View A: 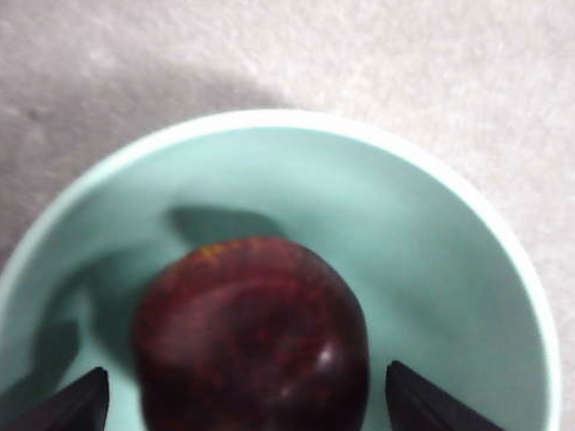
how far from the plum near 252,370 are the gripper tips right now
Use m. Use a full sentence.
From the fingertips, the distance to the plum near 252,370 comes to 0.018 meters.

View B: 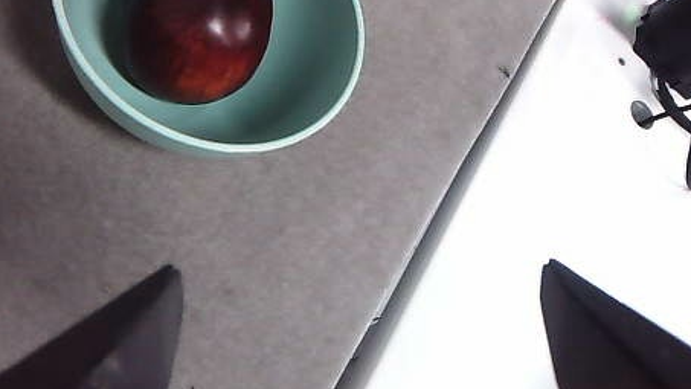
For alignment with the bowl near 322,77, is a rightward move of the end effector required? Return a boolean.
false

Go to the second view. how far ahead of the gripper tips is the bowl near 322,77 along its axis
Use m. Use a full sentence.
Ignoring sideways offset, the bowl near 322,77 is ahead of the fingertips along the tool axis by 0.175 meters.

